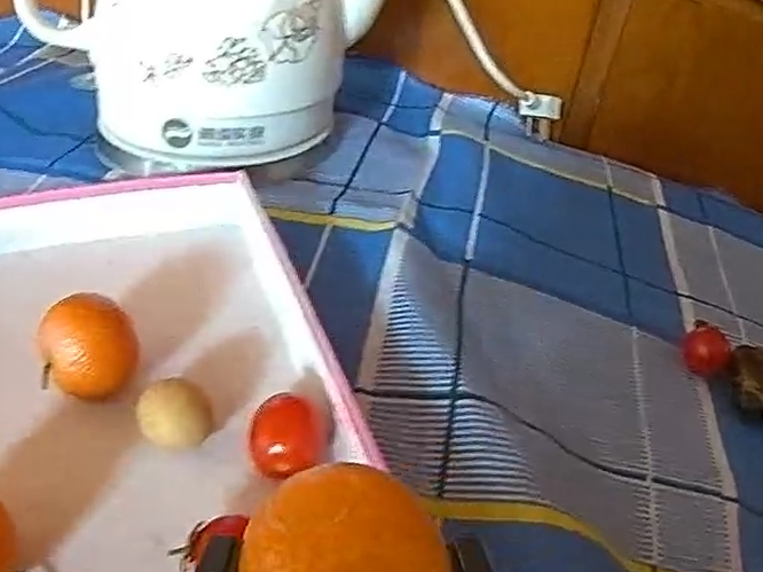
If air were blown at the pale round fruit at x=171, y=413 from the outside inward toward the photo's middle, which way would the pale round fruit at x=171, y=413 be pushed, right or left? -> right
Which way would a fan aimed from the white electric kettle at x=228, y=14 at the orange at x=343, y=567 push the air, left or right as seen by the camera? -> right
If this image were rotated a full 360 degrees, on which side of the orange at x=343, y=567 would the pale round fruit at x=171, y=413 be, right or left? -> left
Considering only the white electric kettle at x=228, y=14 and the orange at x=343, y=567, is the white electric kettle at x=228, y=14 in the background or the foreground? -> the background
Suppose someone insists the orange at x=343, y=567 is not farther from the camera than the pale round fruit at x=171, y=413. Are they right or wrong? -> right
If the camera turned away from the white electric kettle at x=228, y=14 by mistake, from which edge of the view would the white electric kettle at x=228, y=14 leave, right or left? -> left
